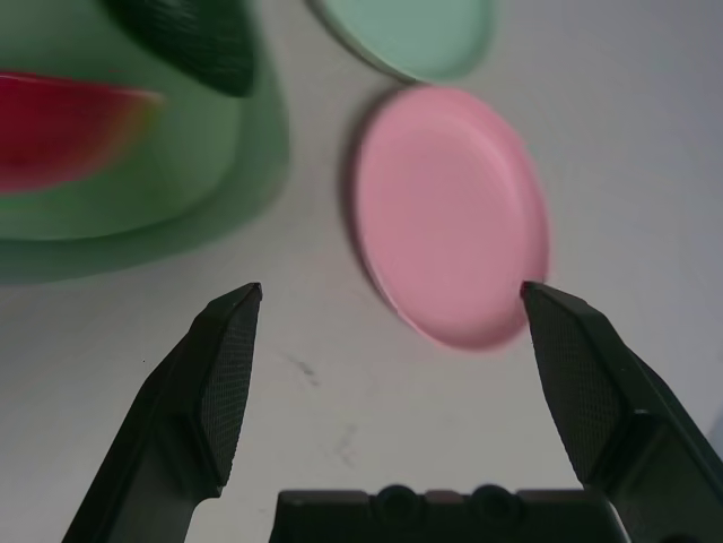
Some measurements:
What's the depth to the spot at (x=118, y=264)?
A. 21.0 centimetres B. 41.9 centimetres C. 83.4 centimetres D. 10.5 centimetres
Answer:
A
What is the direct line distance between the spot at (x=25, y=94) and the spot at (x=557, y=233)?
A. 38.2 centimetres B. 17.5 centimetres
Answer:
A
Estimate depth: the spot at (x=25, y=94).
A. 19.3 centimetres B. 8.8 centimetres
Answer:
A
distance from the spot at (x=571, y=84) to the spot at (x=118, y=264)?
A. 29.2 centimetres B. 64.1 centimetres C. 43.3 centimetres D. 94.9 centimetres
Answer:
C
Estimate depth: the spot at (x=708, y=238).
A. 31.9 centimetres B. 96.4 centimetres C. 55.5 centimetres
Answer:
C
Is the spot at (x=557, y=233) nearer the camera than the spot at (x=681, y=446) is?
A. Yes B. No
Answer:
B
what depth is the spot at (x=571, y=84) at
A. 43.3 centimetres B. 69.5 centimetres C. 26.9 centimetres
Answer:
A
